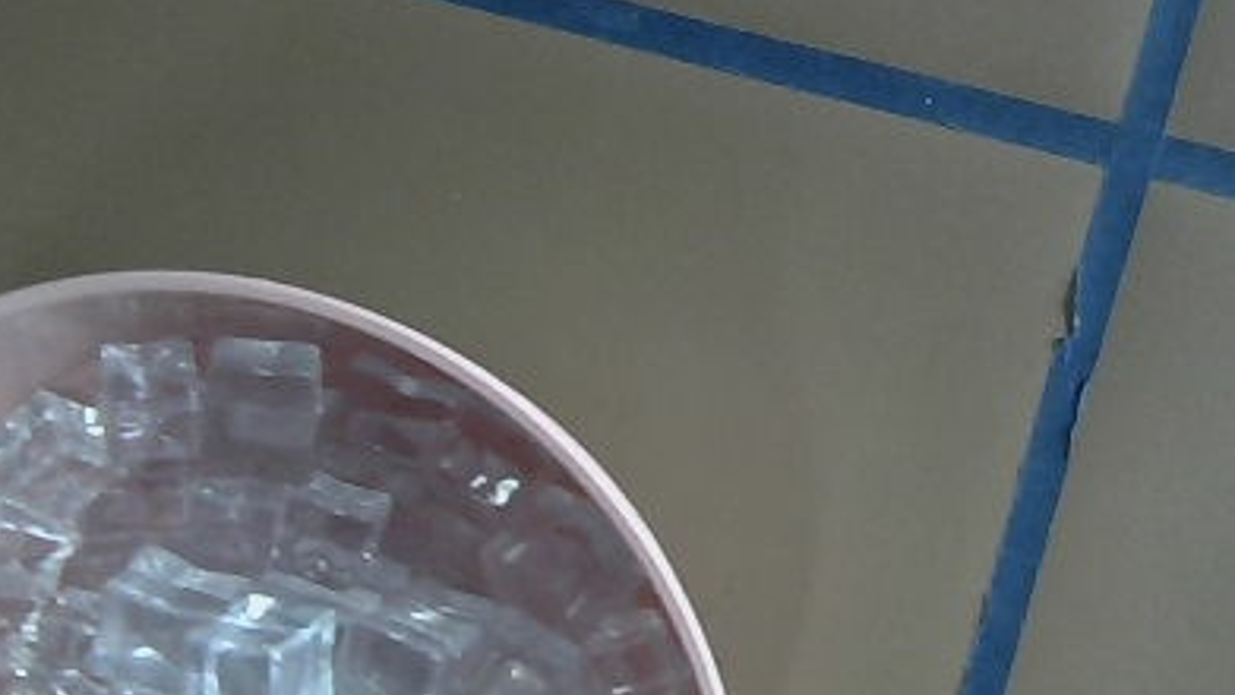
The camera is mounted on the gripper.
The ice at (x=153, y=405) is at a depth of 29.7 cm.
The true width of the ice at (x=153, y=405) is 2.1 cm.
